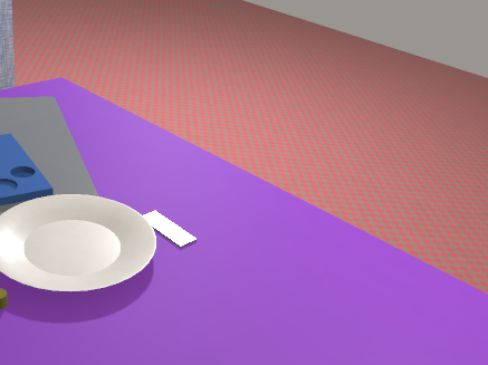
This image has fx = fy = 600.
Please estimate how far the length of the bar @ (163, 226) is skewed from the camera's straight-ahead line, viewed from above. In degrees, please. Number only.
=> 53
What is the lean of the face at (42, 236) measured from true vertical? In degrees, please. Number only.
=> 90
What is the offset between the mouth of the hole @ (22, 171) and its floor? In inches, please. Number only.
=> 0.4
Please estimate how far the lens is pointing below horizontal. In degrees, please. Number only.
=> 28
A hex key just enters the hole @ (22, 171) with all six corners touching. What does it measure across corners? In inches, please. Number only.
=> 1.5
